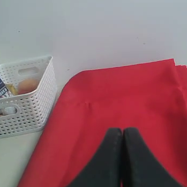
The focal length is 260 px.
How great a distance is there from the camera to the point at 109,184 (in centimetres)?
7.5

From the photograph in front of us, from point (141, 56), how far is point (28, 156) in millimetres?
371

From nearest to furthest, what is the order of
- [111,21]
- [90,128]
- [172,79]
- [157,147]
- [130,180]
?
[130,180] < [157,147] < [90,128] < [172,79] < [111,21]

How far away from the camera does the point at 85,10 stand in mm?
635

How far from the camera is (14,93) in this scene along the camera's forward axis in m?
0.628

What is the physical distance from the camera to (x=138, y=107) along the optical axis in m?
0.536

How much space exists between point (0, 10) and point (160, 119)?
1.492ft

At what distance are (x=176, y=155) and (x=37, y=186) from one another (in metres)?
0.206

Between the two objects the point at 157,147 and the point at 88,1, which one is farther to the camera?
the point at 88,1

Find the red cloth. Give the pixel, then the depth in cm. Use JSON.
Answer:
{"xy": [126, 111], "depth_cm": 53.5}

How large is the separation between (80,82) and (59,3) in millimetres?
195

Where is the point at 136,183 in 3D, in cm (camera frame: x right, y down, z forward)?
(1.2, 2.5, 7.6)

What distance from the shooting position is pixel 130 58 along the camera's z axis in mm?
690

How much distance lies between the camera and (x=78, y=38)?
67.1 cm

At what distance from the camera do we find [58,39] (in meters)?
0.675

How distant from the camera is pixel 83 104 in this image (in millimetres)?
584

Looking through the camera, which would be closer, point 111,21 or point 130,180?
point 130,180

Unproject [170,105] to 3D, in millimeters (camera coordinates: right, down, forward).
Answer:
(149, 24, 502)

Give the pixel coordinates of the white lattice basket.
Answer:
[8, 97]
